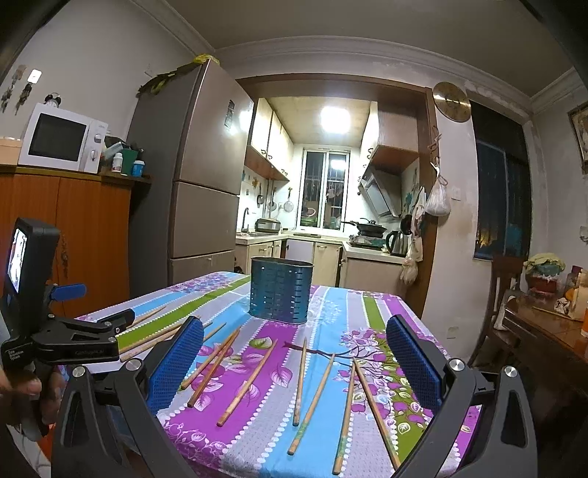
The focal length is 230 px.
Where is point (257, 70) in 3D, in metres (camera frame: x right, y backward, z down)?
(-0.292, -1.412, -1.489)

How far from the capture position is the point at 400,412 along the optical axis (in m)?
0.219

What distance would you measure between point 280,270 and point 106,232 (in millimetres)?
840

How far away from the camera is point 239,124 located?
1.216m

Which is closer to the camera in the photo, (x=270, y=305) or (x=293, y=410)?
(x=293, y=410)

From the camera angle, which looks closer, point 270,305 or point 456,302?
point 270,305

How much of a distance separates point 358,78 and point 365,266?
1.463 metres

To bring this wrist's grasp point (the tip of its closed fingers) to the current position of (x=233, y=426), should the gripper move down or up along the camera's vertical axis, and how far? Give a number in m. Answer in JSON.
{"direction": "down", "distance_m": 0.162}

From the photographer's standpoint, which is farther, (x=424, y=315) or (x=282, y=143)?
(x=282, y=143)

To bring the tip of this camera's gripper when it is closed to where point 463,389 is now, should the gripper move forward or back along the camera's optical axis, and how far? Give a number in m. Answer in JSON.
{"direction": "back", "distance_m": 0.079}

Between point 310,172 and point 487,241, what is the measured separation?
9.719ft

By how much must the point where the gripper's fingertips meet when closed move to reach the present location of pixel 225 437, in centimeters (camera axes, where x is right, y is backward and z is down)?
(-7.3, -4.5, 16.4)

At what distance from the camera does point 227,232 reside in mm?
1321

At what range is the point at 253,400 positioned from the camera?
0.244 metres

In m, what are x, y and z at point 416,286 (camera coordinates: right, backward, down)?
(0.890, -1.447, 0.258)

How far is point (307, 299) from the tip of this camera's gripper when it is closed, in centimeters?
40.5

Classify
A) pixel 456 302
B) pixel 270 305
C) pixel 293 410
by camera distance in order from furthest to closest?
pixel 456 302, pixel 270 305, pixel 293 410

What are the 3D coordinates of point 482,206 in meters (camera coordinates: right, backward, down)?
(1.409, -1.222, -0.330)

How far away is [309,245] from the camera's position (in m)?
3.203

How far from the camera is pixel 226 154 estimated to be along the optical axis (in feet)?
3.827

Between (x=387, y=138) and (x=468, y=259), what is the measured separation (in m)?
1.121

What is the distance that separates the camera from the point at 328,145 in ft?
11.433

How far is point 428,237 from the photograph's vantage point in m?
1.344

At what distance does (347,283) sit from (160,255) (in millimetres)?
1326

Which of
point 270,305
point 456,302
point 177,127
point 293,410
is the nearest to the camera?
point 293,410

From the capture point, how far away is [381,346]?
16.19 inches

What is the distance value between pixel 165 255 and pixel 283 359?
32.44 inches
